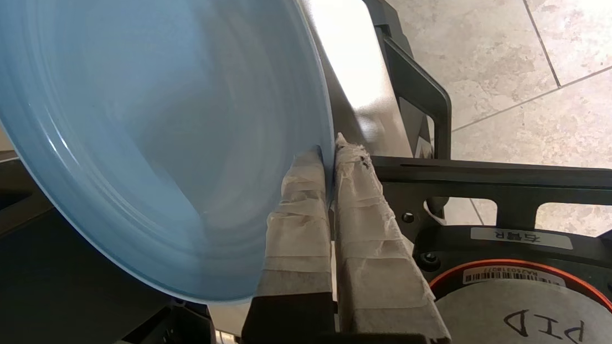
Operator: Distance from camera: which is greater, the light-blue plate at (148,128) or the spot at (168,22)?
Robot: the light-blue plate at (148,128)
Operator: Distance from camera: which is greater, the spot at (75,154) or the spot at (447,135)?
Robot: the spot at (447,135)
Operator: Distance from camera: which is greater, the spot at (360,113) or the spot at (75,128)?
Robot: the spot at (360,113)
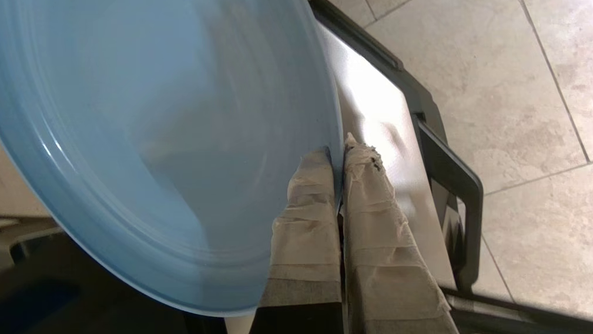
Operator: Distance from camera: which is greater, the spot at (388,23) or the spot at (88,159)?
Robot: the spot at (388,23)
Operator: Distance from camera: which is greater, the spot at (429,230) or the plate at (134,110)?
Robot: the spot at (429,230)
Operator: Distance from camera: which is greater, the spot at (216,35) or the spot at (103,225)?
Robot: the spot at (103,225)
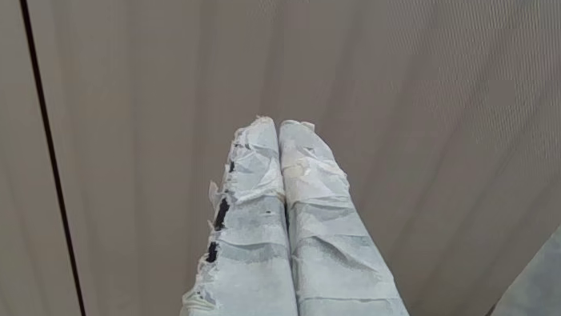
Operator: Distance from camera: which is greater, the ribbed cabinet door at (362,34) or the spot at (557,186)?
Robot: the spot at (557,186)
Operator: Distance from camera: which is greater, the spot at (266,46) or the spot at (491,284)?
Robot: the spot at (491,284)
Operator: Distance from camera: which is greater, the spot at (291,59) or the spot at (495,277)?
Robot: the spot at (495,277)
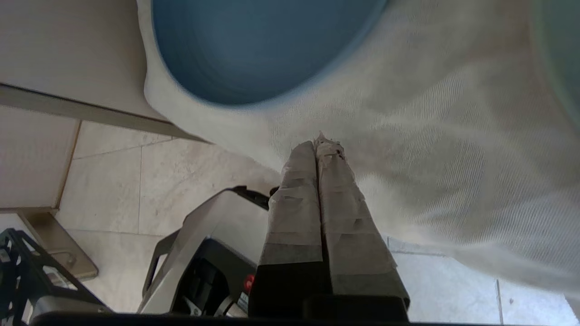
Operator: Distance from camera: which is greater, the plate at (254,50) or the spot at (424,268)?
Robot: the spot at (424,268)
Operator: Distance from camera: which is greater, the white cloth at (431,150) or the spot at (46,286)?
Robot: the spot at (46,286)
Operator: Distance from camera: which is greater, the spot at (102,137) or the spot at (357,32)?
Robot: the spot at (102,137)
